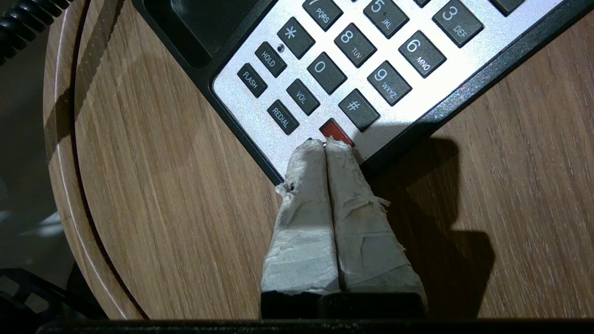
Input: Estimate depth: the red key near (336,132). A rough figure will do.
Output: ~13 centimetres
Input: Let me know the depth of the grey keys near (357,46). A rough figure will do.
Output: ~12 centimetres
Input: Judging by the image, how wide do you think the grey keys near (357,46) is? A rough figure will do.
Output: ~1 centimetre
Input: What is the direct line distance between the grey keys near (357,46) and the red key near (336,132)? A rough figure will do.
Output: ~3 centimetres
